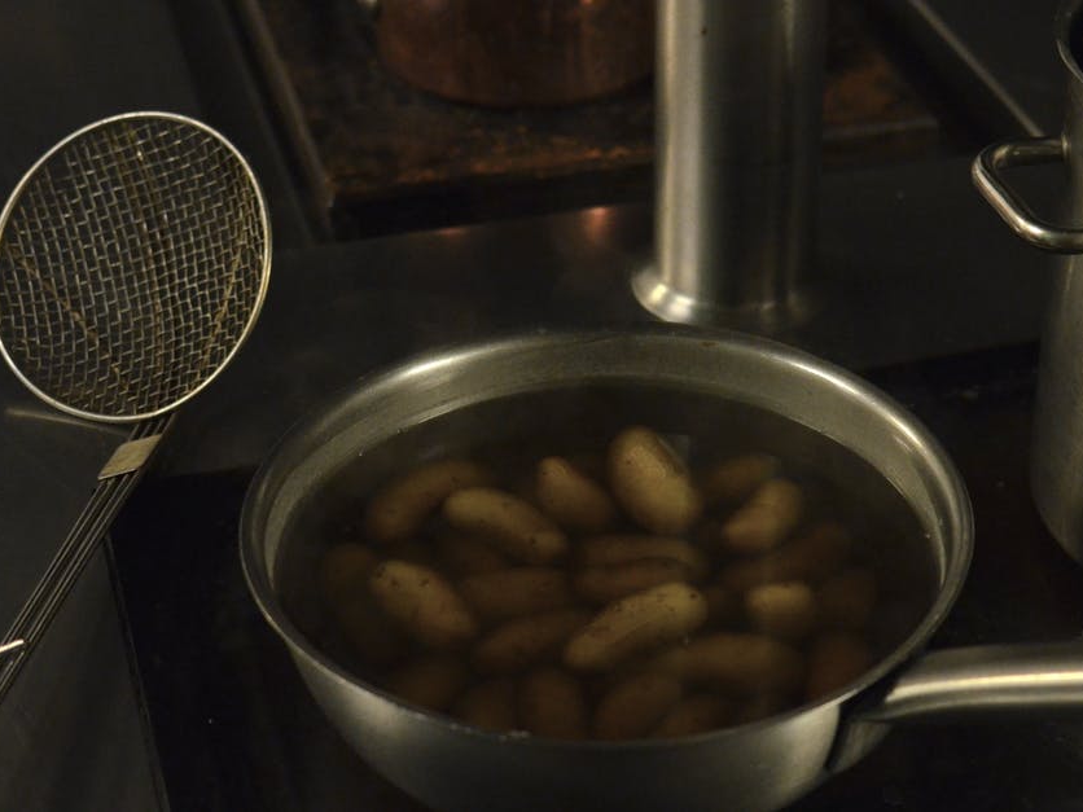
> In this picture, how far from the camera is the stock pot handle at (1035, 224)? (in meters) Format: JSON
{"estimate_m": 1.021}
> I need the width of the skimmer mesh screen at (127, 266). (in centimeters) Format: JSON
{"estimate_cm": 13.3}
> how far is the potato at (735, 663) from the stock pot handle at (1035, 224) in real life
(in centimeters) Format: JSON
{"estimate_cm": 20.8}
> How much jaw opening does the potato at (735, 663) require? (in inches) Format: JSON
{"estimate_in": 0.9}
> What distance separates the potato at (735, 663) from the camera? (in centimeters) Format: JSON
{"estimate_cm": 102.1}
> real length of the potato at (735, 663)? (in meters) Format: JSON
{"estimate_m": 0.058}
